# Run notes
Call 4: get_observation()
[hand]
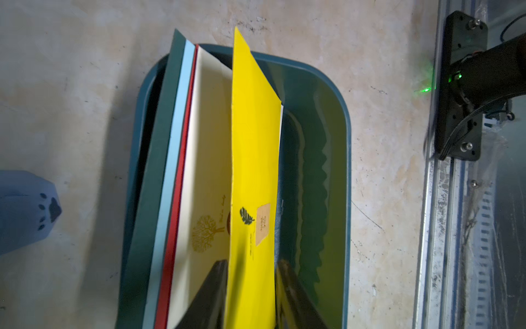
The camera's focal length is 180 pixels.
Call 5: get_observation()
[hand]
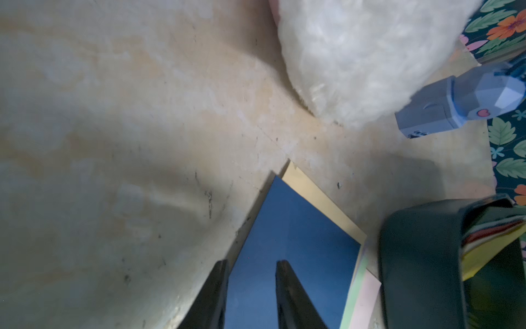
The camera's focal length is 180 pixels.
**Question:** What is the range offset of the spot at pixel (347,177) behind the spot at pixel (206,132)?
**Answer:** About 6.7 cm

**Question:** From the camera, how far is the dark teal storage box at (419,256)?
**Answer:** About 16.7 cm

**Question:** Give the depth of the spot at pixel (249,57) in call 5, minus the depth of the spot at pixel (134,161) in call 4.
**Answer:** 3.5 cm

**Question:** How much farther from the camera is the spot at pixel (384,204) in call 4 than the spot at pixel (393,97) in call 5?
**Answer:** 13.0 cm

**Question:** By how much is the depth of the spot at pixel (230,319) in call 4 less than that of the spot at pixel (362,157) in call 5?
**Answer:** 13.5 cm

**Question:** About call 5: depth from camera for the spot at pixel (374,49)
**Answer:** About 9.0 cm

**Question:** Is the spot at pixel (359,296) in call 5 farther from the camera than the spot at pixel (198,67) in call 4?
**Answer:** Yes

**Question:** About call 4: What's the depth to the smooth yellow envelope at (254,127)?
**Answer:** About 9.8 cm

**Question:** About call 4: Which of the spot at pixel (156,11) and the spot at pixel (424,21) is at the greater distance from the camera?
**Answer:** The spot at pixel (424,21)

